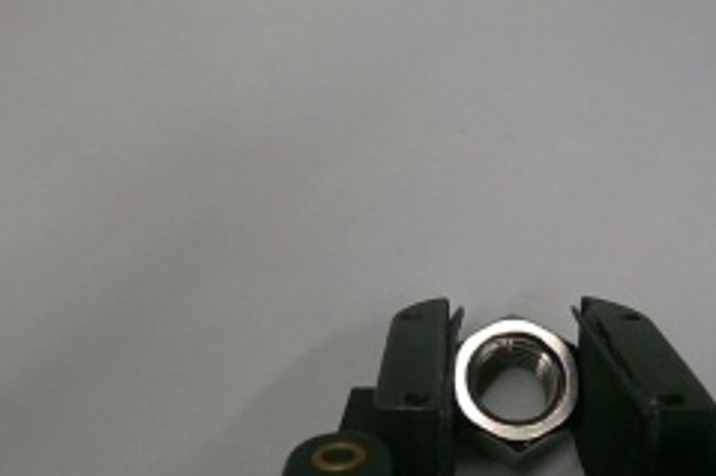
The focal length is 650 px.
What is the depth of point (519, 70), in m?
0.145
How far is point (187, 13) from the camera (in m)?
0.152
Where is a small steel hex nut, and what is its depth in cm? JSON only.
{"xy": [510, 342], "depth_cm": 9.4}
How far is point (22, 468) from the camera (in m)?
0.108
